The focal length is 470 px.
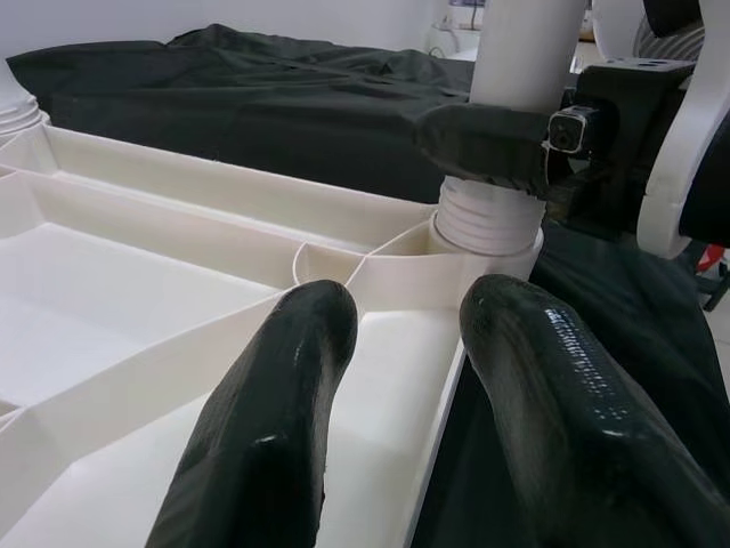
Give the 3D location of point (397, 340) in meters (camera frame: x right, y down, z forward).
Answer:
(0.012, 0.029, 0.201)

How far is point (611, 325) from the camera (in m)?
0.22

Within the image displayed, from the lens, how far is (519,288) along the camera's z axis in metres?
0.08

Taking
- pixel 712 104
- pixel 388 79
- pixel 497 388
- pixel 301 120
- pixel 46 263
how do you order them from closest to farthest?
1. pixel 497 388
2. pixel 712 104
3. pixel 46 263
4. pixel 301 120
5. pixel 388 79

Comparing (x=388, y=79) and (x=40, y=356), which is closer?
(x=40, y=356)

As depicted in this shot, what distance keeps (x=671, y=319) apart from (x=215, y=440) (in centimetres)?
23.6

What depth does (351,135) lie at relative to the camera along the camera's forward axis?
1.161ft

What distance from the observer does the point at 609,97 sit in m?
0.15

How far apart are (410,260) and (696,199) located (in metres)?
0.11

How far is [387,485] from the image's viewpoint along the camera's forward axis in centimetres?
14.5

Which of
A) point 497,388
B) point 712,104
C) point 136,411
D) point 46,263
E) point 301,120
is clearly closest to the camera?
point 497,388

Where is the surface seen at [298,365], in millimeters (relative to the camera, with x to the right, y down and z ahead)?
(-10, 13, 66)

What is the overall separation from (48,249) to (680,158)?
0.28 m

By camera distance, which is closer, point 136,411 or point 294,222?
point 136,411

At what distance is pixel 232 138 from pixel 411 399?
0.809ft

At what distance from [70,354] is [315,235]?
0.13m

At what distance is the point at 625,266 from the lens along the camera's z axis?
254 mm

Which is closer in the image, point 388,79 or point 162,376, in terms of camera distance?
point 162,376

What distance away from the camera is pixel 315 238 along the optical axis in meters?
0.26

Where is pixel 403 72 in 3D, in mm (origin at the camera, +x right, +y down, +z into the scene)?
(40, -231, 544)

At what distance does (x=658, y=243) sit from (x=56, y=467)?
0.20 m

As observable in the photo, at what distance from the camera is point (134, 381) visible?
16.0cm

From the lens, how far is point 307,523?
0.06 metres
